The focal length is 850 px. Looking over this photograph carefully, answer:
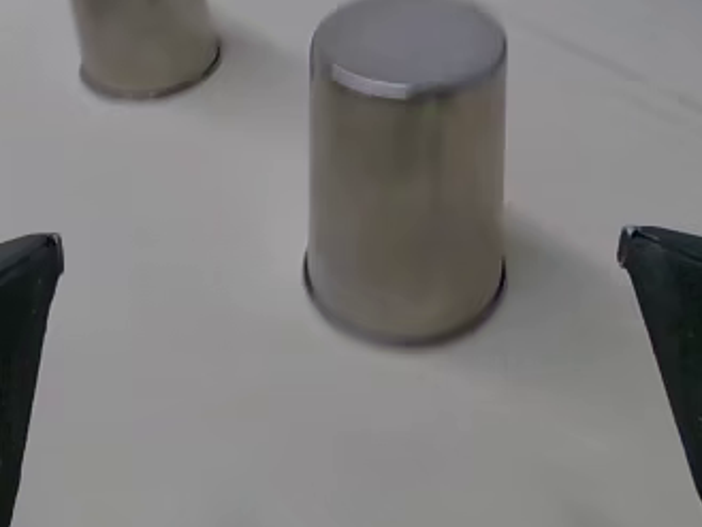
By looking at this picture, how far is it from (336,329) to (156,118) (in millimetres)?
125

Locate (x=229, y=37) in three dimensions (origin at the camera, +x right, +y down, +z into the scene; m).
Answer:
(-0.053, -0.099, 0.358)

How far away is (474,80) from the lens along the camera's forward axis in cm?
20.4

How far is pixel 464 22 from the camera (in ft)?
0.704

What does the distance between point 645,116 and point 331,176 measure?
0.479 feet

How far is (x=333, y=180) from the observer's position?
8.85 inches

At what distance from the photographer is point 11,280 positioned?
8.3 centimetres

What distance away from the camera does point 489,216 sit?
237 millimetres

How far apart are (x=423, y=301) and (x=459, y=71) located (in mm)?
68

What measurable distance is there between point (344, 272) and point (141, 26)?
5.41 inches

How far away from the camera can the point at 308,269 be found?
0.263 m

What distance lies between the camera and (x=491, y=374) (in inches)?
9.43

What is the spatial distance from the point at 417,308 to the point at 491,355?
0.081ft

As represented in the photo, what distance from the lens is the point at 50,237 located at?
3.87 inches

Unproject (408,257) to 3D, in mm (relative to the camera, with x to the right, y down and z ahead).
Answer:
(15, -2, 231)

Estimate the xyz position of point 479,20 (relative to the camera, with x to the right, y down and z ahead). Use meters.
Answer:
(0.033, -0.062, 0.215)

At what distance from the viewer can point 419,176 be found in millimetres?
214

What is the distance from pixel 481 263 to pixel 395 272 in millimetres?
27
